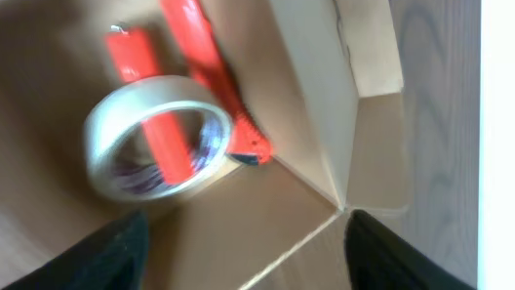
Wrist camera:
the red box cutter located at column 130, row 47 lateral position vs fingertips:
Left 74 millimeters.
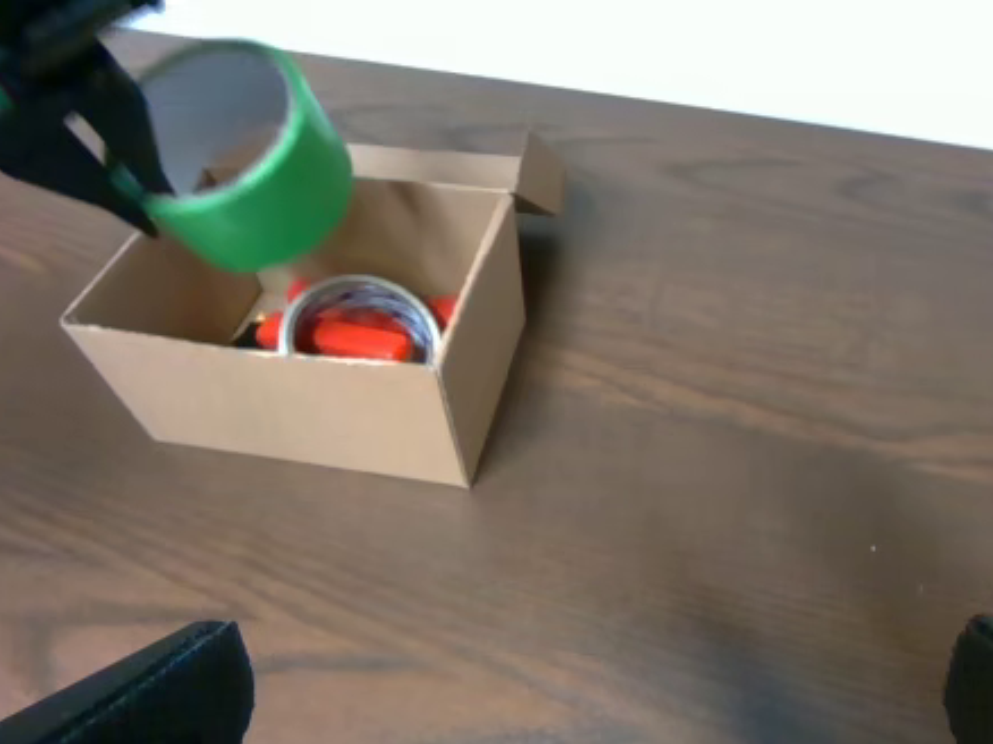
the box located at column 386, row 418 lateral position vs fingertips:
Left 103 millimeters.
